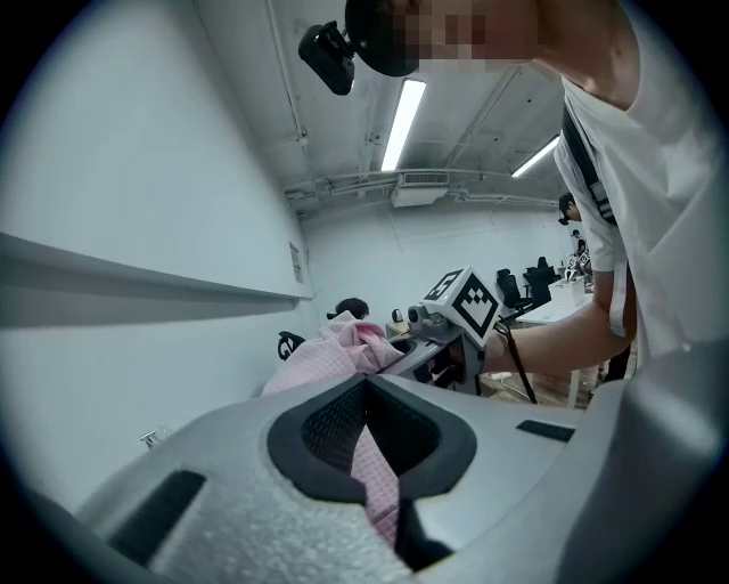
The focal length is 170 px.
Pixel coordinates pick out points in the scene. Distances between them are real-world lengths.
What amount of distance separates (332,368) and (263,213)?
1.78m

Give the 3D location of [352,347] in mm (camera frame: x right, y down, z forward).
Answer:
(-12, 55, 162)

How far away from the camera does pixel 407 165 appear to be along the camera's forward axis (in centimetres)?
262.8

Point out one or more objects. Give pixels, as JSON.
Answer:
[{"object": "pink cloth", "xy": [371, 472]}]

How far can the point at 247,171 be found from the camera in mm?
1135

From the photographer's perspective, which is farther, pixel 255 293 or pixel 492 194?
pixel 492 194

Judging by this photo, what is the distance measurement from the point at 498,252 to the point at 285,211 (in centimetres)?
433.2

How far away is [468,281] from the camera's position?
16.2cm

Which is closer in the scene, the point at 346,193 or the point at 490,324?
the point at 490,324

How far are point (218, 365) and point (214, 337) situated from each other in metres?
0.16

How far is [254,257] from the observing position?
1.15m

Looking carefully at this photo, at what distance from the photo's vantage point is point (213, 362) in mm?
694

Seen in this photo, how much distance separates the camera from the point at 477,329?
149 millimetres

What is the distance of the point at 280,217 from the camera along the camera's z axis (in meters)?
1.94

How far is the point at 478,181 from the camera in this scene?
297.6cm

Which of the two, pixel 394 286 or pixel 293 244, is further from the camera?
pixel 394 286

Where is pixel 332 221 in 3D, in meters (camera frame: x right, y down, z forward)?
(-0.613, -1.306, 3.108)

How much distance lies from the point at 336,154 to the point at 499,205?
408.1 centimetres
